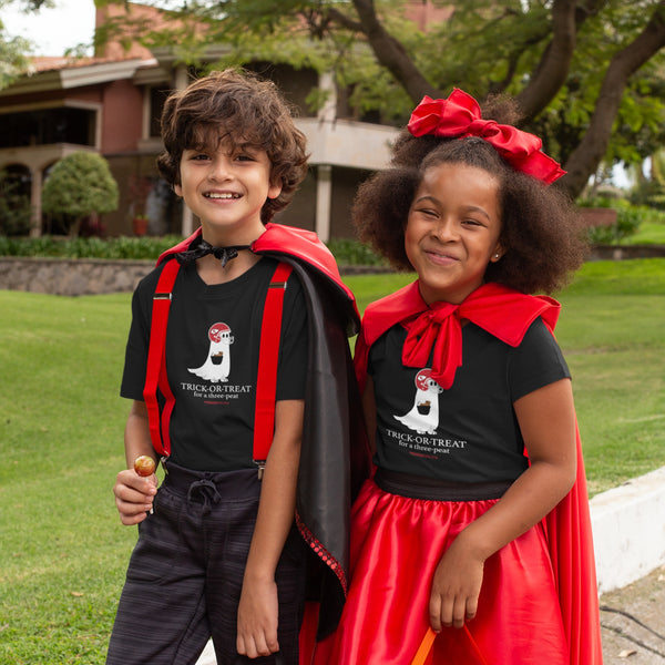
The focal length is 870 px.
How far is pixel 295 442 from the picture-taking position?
1854mm

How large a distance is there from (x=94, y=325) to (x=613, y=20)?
29.0 ft

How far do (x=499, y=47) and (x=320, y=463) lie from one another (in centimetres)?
1200

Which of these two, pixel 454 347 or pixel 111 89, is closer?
pixel 454 347

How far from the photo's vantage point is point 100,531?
159 inches

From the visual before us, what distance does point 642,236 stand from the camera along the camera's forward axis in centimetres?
2512

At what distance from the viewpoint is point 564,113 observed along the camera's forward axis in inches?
816

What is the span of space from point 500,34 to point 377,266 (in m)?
6.94

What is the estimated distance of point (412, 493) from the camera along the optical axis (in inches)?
77.6

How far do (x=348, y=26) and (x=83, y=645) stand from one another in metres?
11.1

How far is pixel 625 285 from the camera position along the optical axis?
14531 mm

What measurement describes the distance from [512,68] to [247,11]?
4.25 metres

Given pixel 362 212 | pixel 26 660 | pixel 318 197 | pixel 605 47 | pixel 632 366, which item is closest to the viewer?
pixel 362 212

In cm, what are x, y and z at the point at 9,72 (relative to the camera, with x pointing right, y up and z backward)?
(-640, 515, -1723)

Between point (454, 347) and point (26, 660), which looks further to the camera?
point (26, 660)

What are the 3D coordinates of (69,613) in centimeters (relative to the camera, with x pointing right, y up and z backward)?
(-91, -97, -301)

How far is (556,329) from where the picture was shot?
10703 mm

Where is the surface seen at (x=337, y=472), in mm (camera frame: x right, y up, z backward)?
(10, -295, -1828)

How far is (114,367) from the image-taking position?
25.7ft

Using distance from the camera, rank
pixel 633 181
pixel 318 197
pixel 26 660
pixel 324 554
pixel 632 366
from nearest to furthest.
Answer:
pixel 324 554, pixel 26 660, pixel 632 366, pixel 318 197, pixel 633 181

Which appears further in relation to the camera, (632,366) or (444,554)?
(632,366)

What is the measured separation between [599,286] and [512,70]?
3.88 metres

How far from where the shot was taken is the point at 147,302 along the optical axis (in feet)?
6.80
